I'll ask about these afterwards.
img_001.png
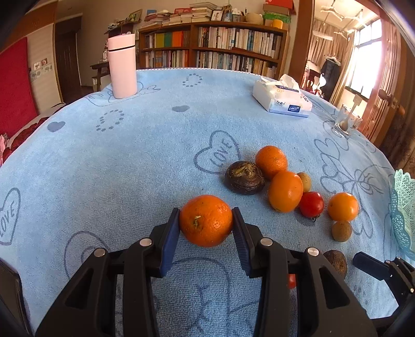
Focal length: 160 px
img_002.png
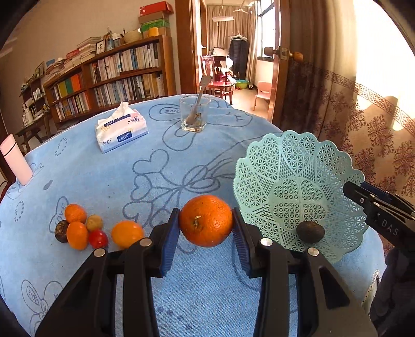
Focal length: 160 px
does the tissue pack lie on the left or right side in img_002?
Left
